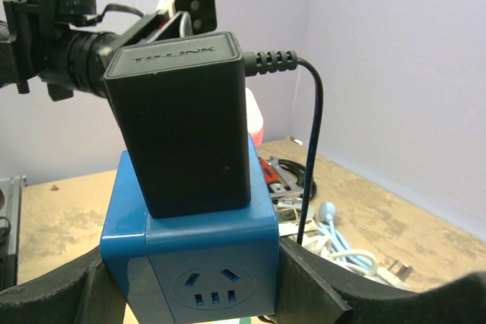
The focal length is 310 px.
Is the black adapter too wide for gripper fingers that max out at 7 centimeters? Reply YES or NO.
NO.

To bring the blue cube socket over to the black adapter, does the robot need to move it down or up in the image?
up

